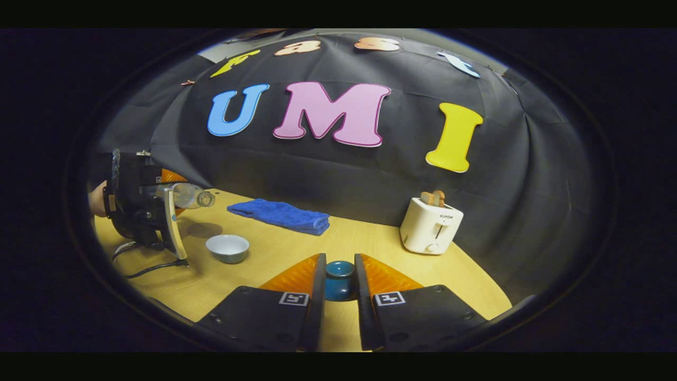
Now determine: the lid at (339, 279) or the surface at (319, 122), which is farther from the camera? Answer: The surface at (319, 122), I'd say.
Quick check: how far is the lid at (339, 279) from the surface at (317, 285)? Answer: approx 3.3 cm
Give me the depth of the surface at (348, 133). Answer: 46.2 cm.
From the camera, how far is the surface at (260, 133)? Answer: The depth is 50.5 cm.
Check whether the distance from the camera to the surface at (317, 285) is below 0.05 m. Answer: no
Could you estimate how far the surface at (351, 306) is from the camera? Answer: Somewhere near 18.9 cm.
